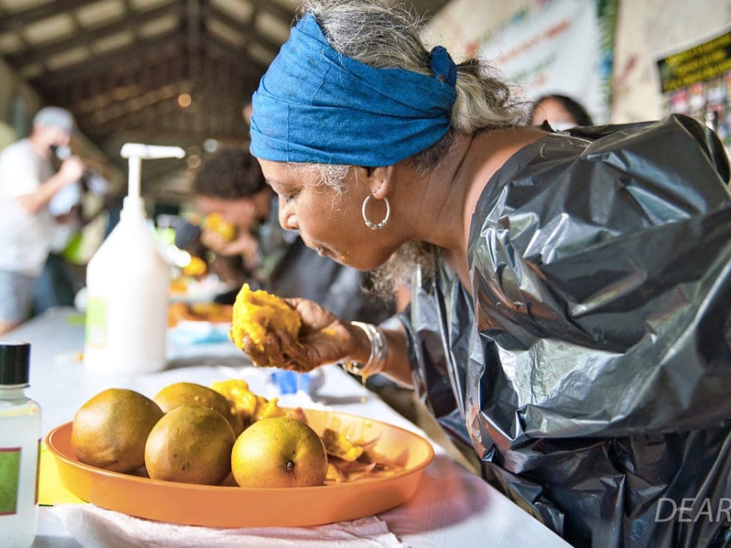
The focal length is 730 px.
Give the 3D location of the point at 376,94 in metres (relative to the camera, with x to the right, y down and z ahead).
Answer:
(0.02, -0.25, 1.02)

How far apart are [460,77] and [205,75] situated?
1261 centimetres

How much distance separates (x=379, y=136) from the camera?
103 cm

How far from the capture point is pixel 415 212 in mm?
1138

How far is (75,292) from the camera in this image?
506 cm

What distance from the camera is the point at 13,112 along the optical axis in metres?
8.96

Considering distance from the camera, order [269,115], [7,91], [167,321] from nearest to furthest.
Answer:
[269,115]
[167,321]
[7,91]

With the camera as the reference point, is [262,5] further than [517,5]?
Yes

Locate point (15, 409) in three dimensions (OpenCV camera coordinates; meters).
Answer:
(-0.31, 0.12, 0.63)

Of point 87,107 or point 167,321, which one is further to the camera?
point 87,107

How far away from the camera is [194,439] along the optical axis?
766mm

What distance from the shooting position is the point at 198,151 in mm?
15800

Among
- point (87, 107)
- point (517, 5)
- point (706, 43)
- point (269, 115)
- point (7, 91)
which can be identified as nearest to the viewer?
point (269, 115)

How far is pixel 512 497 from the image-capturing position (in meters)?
1.22

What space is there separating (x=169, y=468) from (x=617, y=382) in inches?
18.8

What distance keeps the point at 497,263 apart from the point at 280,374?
733 millimetres

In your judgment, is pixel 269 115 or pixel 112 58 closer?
pixel 269 115

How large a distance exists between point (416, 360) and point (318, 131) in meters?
0.52

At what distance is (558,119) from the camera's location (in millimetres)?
2659

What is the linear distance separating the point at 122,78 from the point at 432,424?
999cm

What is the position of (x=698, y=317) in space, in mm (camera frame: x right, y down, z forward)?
(327, 43, 723)

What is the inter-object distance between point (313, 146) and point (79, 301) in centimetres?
265

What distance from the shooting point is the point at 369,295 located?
2274mm
